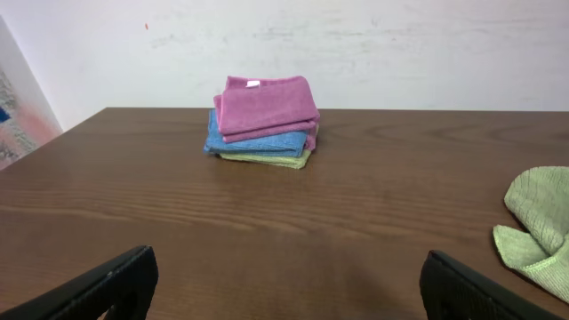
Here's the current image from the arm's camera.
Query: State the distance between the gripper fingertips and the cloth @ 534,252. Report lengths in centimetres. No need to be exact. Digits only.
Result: 31
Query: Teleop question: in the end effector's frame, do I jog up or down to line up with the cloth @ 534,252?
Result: down
